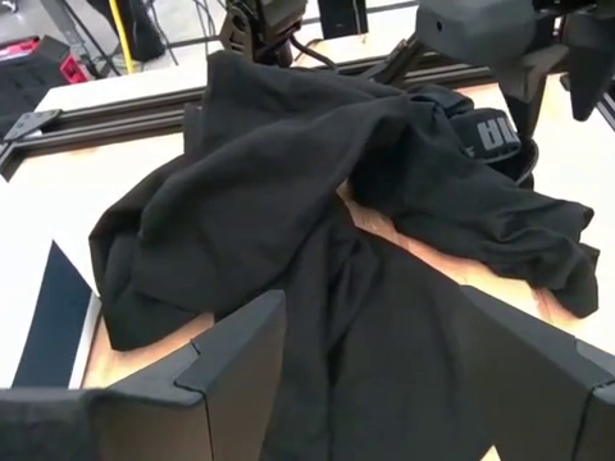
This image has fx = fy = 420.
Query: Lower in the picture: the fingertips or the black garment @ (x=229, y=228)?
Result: The fingertips are lower in the picture.
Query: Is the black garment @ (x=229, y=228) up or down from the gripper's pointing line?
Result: To aim directly at the black garment @ (x=229, y=228), the end effector must shift, in its own frame, down.
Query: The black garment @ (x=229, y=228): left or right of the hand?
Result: With the gripper as reference, the black garment @ (x=229, y=228) sits to the left.
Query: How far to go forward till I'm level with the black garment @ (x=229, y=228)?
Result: The fingertips would draw even with the black garment @ (x=229, y=228) after a forward move of 20.3 cm.
